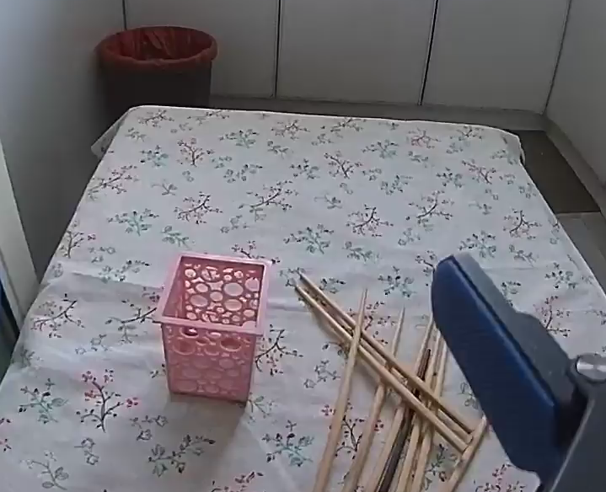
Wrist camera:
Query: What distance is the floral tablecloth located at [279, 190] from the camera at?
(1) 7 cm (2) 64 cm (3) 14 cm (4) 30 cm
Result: 2
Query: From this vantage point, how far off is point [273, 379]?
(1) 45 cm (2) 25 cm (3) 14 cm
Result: 1
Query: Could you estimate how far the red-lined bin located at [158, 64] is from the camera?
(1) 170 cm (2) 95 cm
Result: 2
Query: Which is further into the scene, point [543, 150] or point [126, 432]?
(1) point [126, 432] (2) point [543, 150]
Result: 2
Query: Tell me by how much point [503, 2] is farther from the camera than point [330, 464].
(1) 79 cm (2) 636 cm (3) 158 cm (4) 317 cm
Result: 1
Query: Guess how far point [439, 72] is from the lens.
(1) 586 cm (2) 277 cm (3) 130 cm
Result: 3
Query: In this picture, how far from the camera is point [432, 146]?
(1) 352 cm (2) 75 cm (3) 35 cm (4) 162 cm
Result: 2
